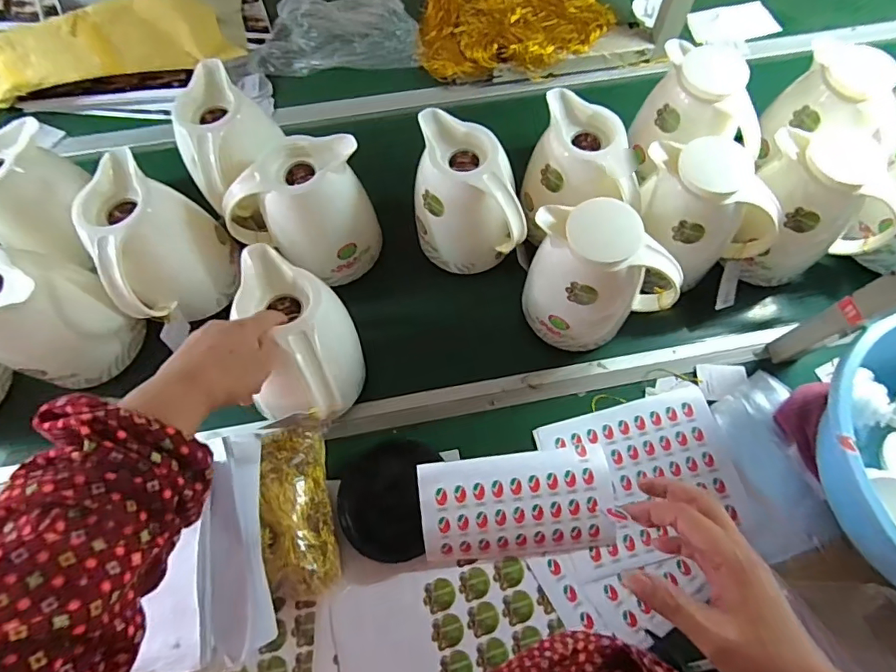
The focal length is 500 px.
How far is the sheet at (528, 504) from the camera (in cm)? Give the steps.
Edge pixels: (421, 515), (614, 493)
Physical size ≈ 23.1 cm
Size in the image = √((614 - 421)² + (515 - 493)²) = 194 px
Distance from the camera = focal length × physical size / size in the image = 500 × 23.1 / 194 = 59.5 cm
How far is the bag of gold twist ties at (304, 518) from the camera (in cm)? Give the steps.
Edge pixels: (284, 419), (308, 600)
Physical size ≈ 20.8 cm
Size in the image = √((308 - 284)² + (600 - 419)²) = 183 px
Distance from the camera = focal length × physical size / size in the image = 500 × 20.8 / 183 = 56.8 cm
